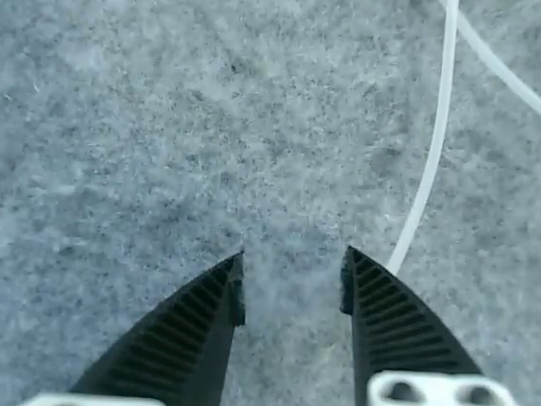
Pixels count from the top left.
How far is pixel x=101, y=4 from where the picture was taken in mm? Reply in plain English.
The distance between the lens and pixel x=101, y=4 is 141 mm.
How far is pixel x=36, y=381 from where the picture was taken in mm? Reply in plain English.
The distance between the lens and pixel x=36, y=381 is 137 mm.
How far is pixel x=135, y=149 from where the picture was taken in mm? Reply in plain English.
The distance between the lens and pixel x=135, y=149 is 138 mm.
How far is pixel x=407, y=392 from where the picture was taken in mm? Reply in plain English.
The distance between the lens and pixel x=407, y=392 is 77 mm.
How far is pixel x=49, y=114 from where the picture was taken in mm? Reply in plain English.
The distance between the lens and pixel x=49, y=114 is 140 mm.
